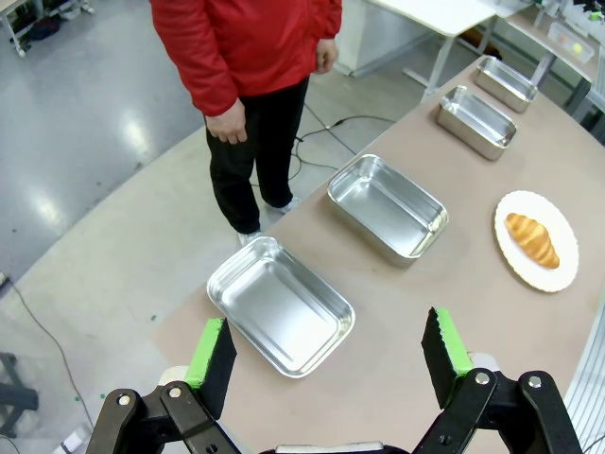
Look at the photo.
Q: pos of the croissant relative to cam, x right, y down, z forward, in m
A: (0.416, 0.000, 0.540)
